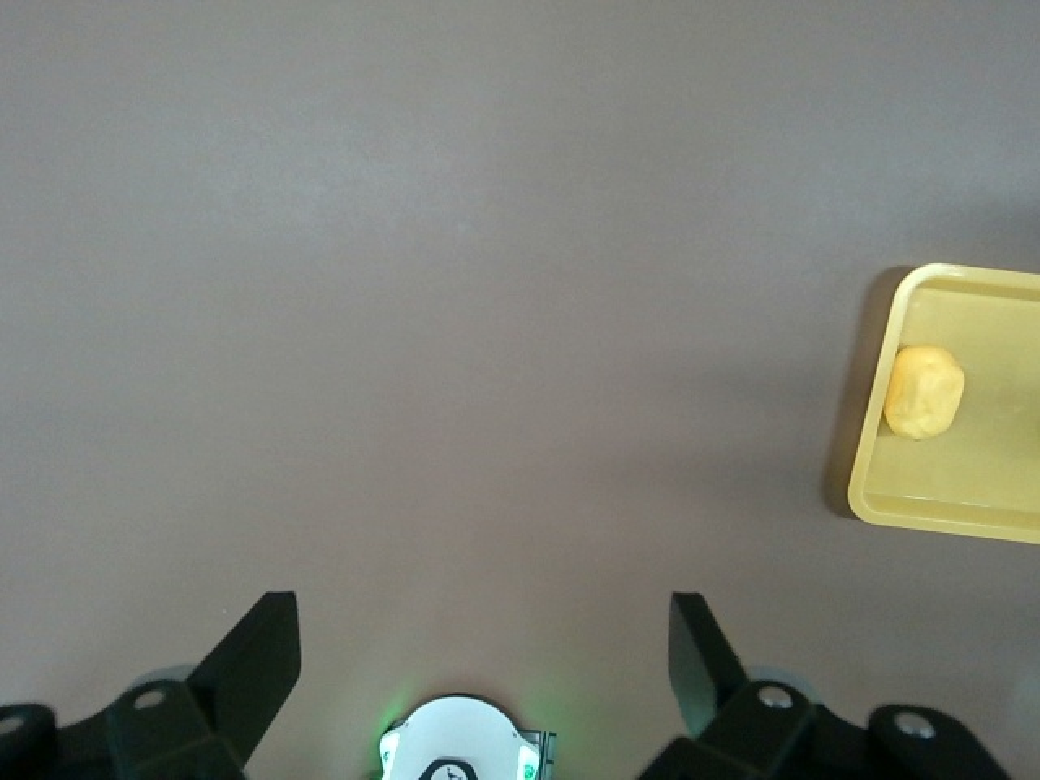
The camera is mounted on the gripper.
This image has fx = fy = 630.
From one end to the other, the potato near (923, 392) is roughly 9.0 cm.
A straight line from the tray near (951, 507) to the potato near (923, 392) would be 14.6 cm long.
